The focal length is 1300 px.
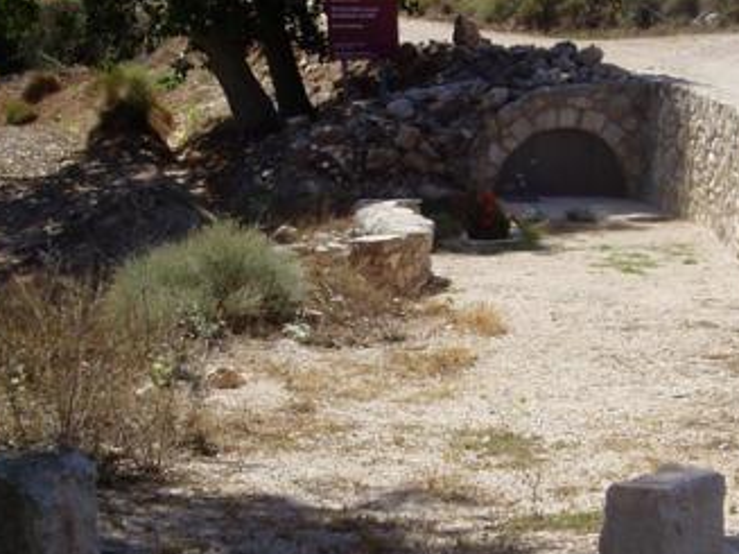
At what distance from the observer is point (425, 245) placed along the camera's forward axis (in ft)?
36.5

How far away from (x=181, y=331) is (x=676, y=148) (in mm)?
7684

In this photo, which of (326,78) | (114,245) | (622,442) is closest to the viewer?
(622,442)

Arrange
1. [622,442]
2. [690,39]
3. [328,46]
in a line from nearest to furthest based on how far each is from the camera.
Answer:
[622,442]
[328,46]
[690,39]

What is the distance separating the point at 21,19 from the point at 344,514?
13695 mm

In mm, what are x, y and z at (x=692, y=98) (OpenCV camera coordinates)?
(3455, -1899, 14020)

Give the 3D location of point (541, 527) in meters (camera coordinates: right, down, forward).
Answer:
(0.69, 1.01, 5.14)

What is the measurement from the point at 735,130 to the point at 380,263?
3.74m

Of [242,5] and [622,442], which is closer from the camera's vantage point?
[622,442]

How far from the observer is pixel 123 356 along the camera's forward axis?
7.08 meters

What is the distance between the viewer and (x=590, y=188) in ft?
53.3

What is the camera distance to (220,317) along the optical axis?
9147 mm

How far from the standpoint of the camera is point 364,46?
15.9m

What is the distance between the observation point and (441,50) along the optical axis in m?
17.7

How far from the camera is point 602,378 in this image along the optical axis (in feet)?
27.1

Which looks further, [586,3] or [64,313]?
[586,3]

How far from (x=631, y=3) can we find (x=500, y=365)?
20.8 m

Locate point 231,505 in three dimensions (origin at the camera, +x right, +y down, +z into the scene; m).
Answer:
(-0.58, 0.95, 5.36)

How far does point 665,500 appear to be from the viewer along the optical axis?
3526 millimetres

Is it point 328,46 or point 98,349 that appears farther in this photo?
point 328,46

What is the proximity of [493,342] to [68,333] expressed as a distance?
142 inches

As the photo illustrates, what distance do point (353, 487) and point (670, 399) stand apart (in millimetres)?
2623

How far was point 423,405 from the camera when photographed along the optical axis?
7668 millimetres
